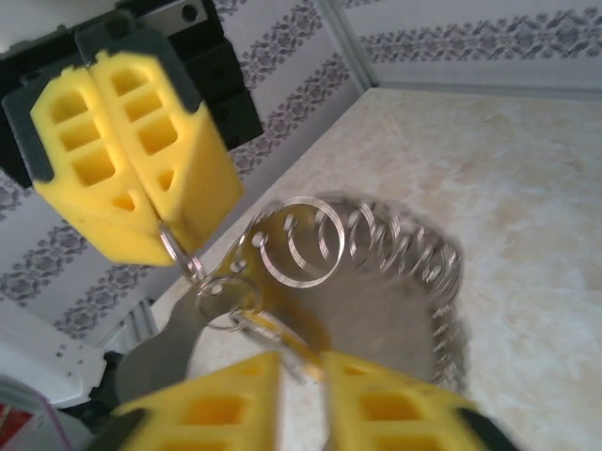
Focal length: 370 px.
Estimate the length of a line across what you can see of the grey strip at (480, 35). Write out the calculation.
Real span ≈ 6.6 cm
Edge pixels: (480, 20), (482, 60)
Span in pixels = √((482 − 480)² + (60 − 20)²) = 40 px
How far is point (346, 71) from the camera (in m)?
0.887
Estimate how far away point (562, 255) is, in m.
0.393
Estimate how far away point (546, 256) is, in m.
0.402
